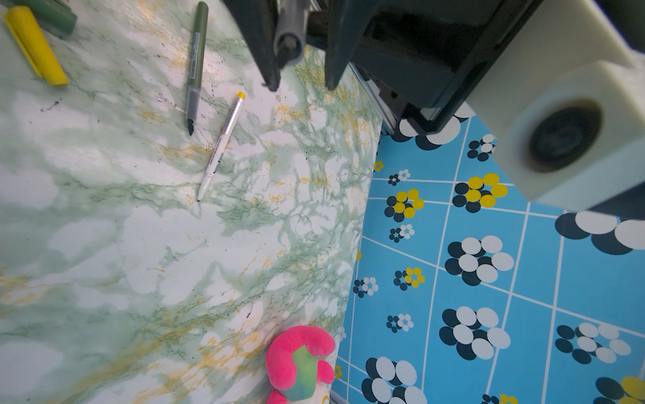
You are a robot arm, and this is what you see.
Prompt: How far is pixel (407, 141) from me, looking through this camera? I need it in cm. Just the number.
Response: 64.2

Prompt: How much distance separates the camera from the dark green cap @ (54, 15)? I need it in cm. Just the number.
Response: 15.1

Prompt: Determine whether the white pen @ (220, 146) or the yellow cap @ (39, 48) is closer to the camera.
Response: yellow cap

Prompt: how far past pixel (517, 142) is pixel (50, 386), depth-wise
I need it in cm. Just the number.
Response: 9.5

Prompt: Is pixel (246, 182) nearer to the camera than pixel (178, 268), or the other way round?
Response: pixel (178, 268)

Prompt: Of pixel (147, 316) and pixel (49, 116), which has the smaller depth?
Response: pixel (49, 116)

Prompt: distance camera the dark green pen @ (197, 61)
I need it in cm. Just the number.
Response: 22.3

